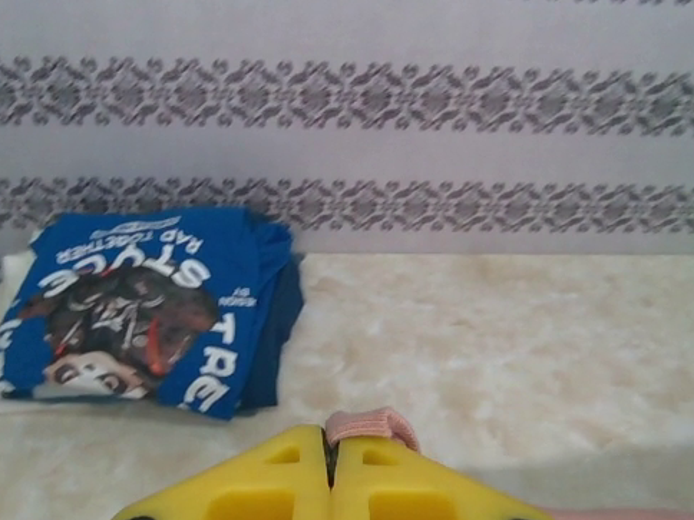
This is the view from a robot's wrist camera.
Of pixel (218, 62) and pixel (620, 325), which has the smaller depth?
pixel (218, 62)
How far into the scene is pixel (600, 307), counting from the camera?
0.649 m
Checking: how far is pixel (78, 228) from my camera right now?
0.566 m
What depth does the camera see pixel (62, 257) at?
0.539 m
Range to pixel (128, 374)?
0.456 m
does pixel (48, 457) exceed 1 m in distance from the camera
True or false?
false
